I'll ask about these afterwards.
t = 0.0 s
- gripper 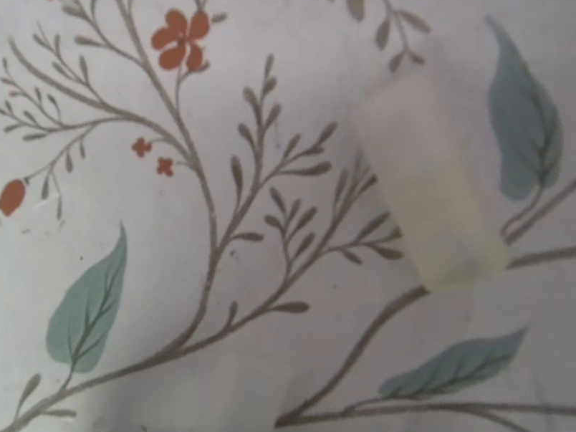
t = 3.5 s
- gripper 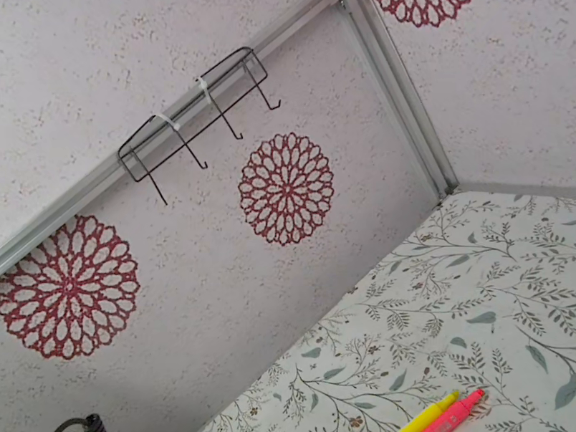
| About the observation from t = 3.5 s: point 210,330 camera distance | 76.3 cm |
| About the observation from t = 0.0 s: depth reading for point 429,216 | 10.2 cm |
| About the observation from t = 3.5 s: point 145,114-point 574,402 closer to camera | point 574,402 |
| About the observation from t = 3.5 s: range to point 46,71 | 61.5 cm |
